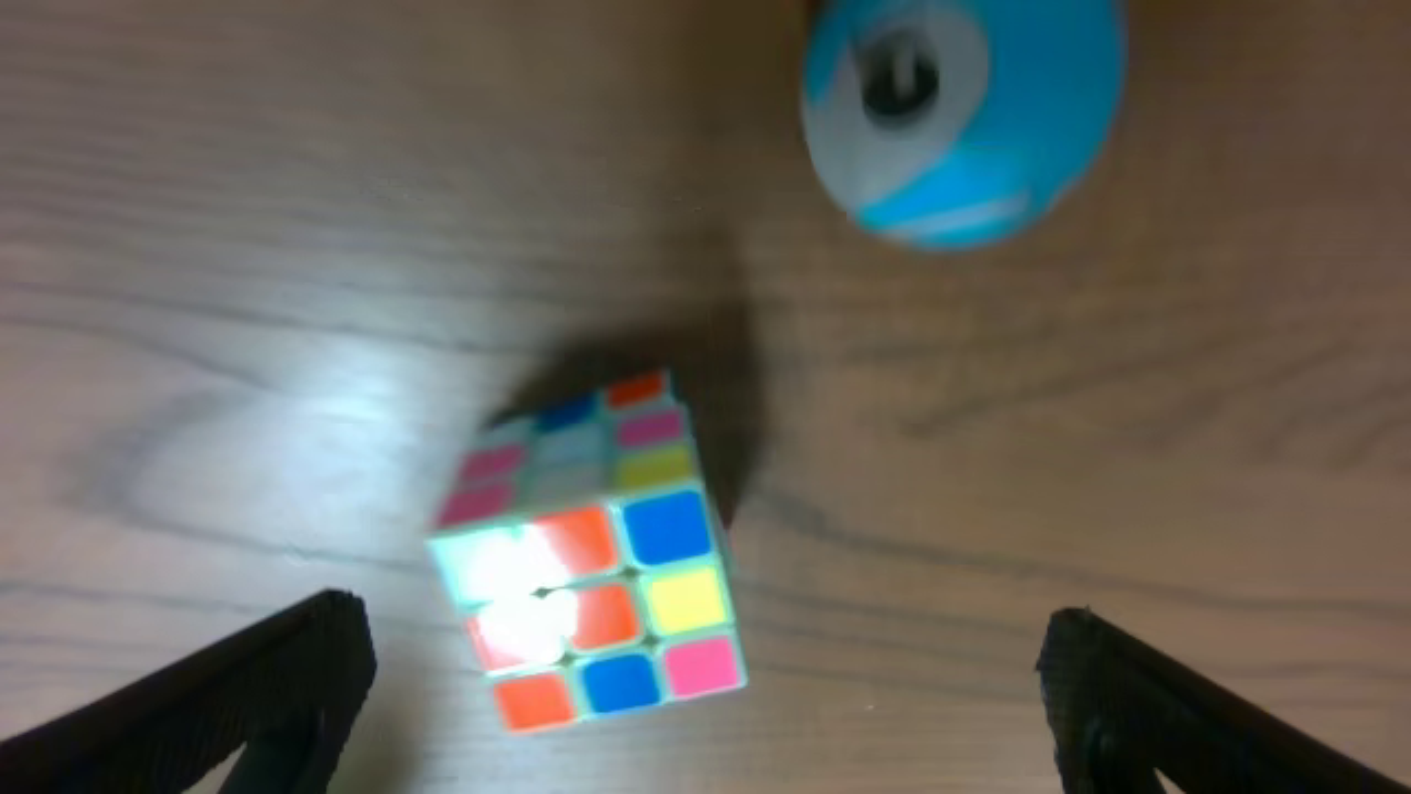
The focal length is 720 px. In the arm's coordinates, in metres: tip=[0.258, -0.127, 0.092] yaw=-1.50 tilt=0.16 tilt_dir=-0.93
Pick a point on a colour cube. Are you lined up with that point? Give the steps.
Colour cube: pixel (576, 543)
Spot straight below the gripper: (667, 492)
Error right in the picture: about -0.018 m
Error up in the picture: about -0.012 m
Picture right, in the arm's axes = (cos(yaw), sin(yaw)) = (cos(-1.50), sin(-1.50)) = (0.071, -0.997)
Picture up, in the arm's axes = (-sin(yaw), cos(yaw)) = (0.997, 0.071)
Move = error right * picture right + error up * picture up = -0.018 * (0.071, -0.997) + (-0.012) * (0.997, 0.071) = (-0.013, 0.017) m
Goal = tip + move = (0.258, -0.127) + (-0.013, 0.017) = (0.245, -0.110) m
Distance to move = sqrt((-0.013)^2 + 0.017^2) = 0.021 m
Lined up (within 0.02 m)? 0.021 >= 0.02, so no
